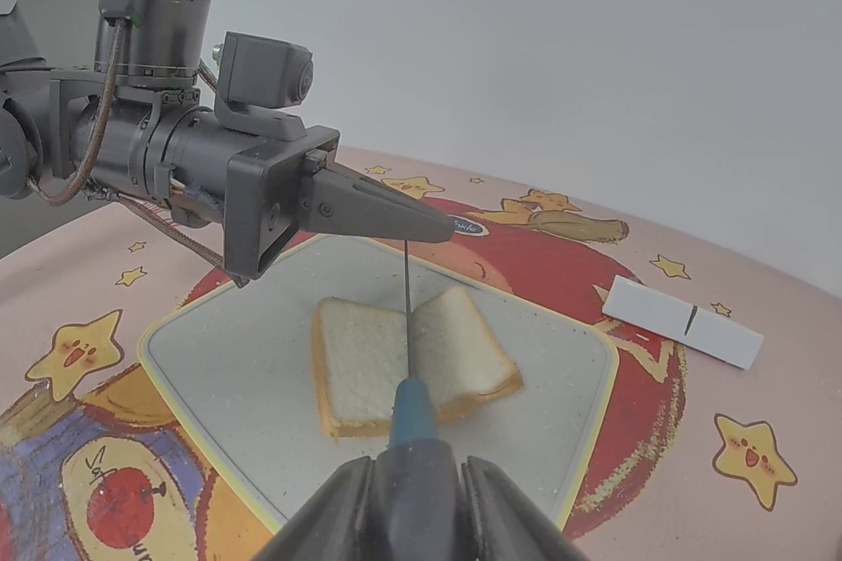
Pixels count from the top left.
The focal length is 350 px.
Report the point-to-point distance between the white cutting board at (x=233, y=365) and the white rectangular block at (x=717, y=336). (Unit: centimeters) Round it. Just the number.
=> 29
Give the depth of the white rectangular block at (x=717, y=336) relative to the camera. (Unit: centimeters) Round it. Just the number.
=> 18
